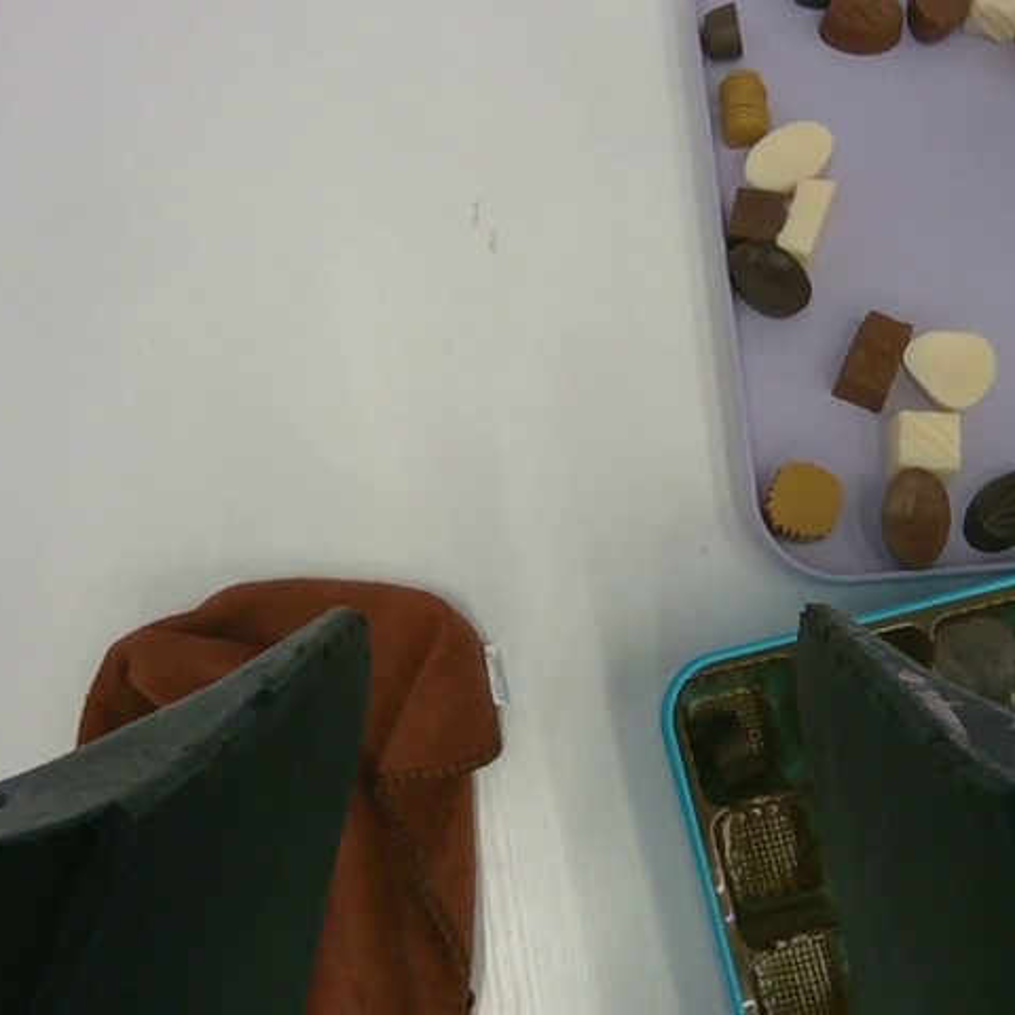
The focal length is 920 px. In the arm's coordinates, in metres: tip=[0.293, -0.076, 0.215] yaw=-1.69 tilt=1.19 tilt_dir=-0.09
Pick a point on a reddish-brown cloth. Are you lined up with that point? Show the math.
Reddish-brown cloth: pixel (394, 956)
Where the gripper would land, going straight down: (628, 723)
Gap right in the image ≈ -0.080 m
Gap up in the image ≈ -0.076 m
Image right, in the arm's axes = (cos(yaw), sin(yaw)) = (cos(-1.69), sin(-1.69)) = (-0.119, -0.993)
Image up, in the arm's axes = (-sin(yaw), cos(yaw)) = (0.993, -0.119)
Move = gap right · image right + gap up · image up = -0.080 · (-0.119, -0.993) + (-0.076) · (0.993, -0.119) = (-0.066, 0.088) m
New position = tip + move = (0.293, -0.076) + (-0.066, 0.088) = (0.227, 0.012) m
Length of the move = √((-0.066)² + 0.088²) = 0.110 m
Lined up (within 0.02 m)? 0.110 ≥ 0.02, so no
